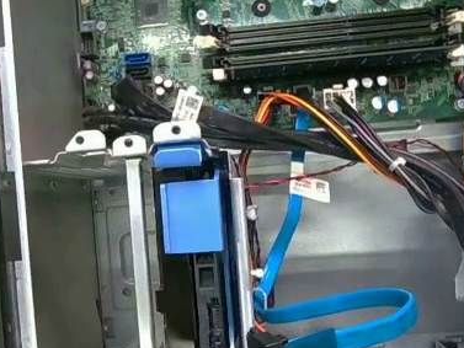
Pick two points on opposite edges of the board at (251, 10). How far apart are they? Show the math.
Actual span ≈ 20.3 cm
Endpoints: (80, 10), (394, 10)
Span in pixels = 394 - 80 = 314 px
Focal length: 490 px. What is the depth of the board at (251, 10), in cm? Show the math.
Distance from the camera = focal length · actual span / span in pixels = 490 · 20.3 / 314 = 31.7 cm
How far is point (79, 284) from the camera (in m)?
0.29
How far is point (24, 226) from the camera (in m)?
0.17
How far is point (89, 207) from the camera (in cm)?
32.9
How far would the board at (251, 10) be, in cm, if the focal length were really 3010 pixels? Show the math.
Distance from the camera = focal length · actual span / span in pixels = 3010 · 20.3 / 314 = 194.6 cm
